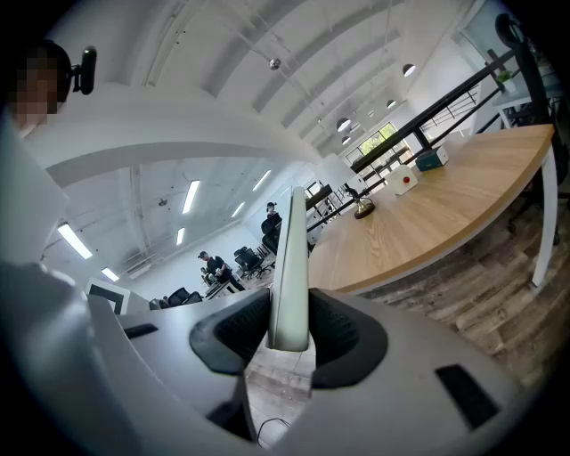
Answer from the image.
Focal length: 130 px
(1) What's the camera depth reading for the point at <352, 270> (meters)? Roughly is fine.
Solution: 0.4 meters
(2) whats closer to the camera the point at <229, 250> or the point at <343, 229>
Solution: the point at <343, 229>
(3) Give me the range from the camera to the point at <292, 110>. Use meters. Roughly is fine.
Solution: 3.7 meters
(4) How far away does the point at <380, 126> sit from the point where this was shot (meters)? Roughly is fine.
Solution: 4.4 meters
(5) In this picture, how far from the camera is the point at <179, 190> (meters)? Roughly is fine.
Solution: 3.4 meters
